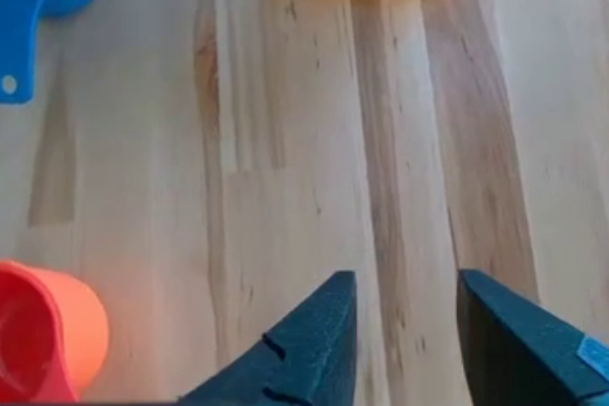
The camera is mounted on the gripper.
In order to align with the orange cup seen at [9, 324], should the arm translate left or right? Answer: left
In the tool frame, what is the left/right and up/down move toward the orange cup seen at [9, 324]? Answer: left 21.2 cm, then down 11.6 cm
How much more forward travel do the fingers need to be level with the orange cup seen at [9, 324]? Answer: 16.0 cm
